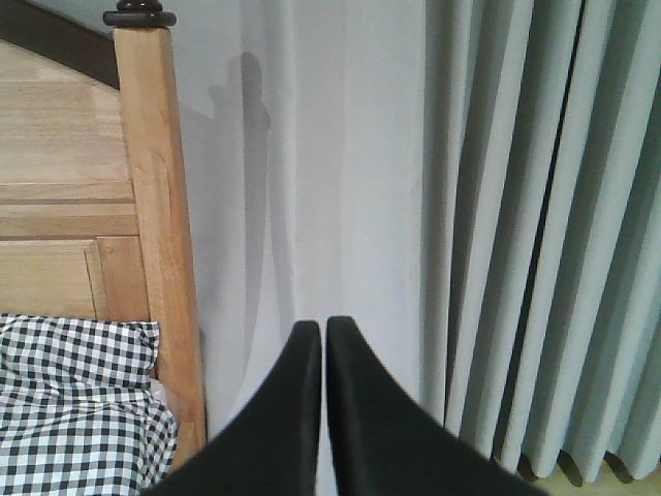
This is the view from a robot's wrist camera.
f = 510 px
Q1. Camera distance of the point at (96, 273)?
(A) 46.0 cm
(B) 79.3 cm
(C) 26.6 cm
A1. B

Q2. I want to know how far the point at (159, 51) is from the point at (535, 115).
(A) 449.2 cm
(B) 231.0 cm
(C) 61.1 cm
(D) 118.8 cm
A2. C

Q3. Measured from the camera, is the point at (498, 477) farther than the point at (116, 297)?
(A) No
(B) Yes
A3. A

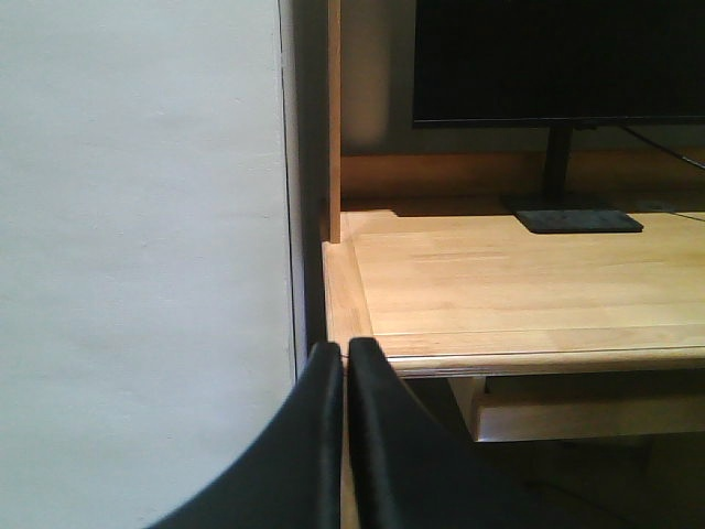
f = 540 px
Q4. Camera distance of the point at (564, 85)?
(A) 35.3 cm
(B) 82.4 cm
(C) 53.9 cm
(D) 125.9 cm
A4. B

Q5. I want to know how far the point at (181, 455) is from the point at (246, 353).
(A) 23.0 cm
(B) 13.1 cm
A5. A

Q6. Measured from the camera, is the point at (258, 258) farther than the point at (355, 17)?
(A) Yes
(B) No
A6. B

